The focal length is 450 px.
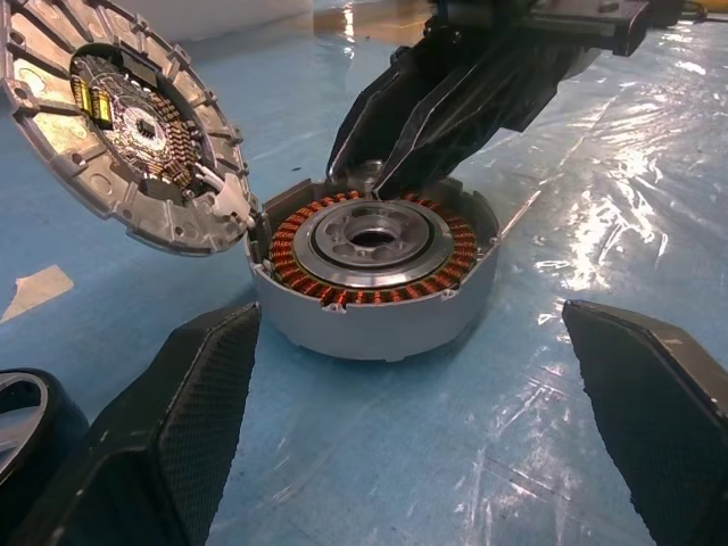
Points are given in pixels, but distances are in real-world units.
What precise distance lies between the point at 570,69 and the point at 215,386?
169mm

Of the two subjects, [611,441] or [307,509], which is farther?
[307,509]

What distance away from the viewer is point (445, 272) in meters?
0.152

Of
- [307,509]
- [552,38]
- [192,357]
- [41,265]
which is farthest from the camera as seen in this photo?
[41,265]

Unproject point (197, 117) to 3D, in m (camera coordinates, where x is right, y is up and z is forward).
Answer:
(-0.062, 0.060, 0.165)

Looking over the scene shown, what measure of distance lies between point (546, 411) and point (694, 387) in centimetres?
9.0

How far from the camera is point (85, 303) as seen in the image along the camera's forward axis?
0.187 meters

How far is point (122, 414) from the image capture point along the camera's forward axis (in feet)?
0.204

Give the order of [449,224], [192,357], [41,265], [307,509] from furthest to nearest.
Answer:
1. [41,265]
2. [449,224]
3. [307,509]
4. [192,357]

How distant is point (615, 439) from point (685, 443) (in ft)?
0.062

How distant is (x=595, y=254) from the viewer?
0.217 m

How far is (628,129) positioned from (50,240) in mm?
403

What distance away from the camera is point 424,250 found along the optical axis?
16.0cm

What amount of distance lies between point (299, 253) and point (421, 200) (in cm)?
6.0

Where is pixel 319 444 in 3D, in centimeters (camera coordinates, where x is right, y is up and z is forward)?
(-1.4, -5.1, 13.8)

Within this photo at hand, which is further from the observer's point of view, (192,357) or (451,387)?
(451,387)

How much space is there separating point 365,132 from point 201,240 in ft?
0.219

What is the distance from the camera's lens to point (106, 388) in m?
0.154

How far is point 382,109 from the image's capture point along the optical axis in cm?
15.9

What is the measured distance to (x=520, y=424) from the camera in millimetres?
143

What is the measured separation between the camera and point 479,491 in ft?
0.412

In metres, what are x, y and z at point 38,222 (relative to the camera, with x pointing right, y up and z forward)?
(-0.176, 0.030, 0.239)

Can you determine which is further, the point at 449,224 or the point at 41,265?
the point at 41,265
